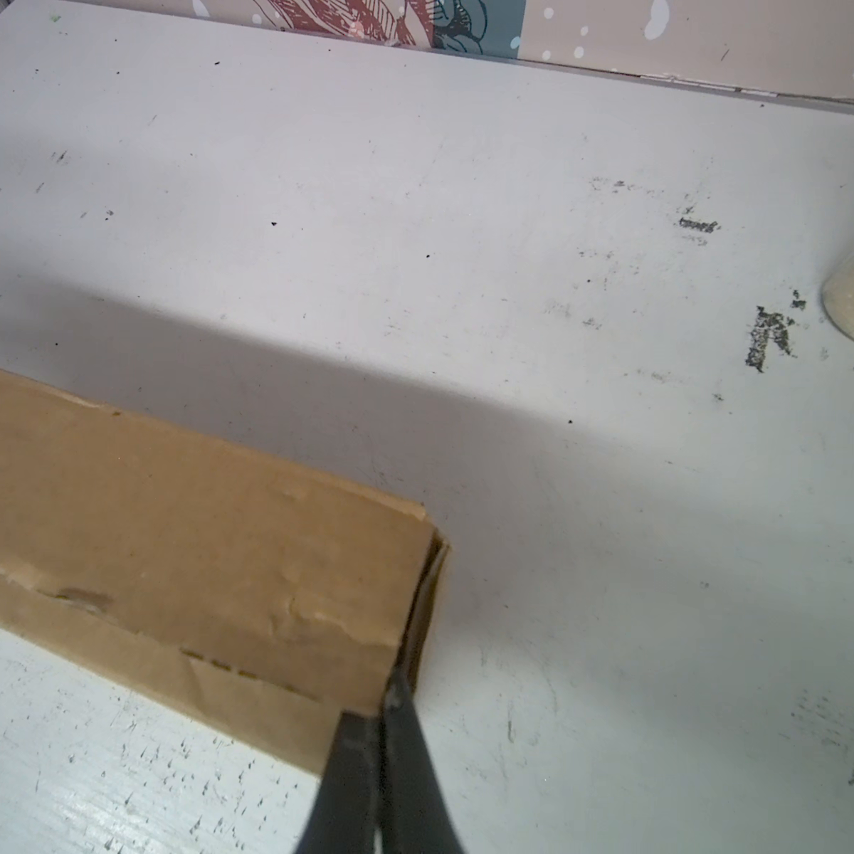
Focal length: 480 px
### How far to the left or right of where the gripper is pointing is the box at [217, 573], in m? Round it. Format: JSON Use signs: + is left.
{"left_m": 0.03}

